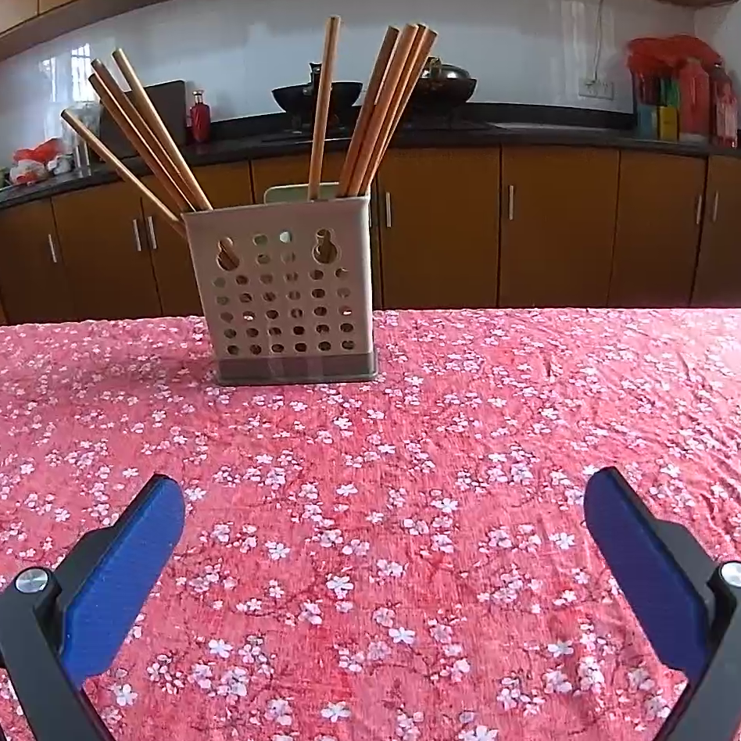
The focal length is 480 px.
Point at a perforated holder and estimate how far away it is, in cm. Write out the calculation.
Pixel: (284, 279)
Endpoints: (201, 297), (372, 287)
Apparent span = √((372 - 201)² + (297 - 287)²) = 171 px
Physical span ≈ 12.9 cm
Depth = focal length × physical span / apparent span = 480 × 12.9 / 171 = 36.2 cm
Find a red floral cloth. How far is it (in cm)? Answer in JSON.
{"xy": [384, 631], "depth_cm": 18.4}
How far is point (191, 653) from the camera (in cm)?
16.8
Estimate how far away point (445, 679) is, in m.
0.160
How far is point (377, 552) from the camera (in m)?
0.227
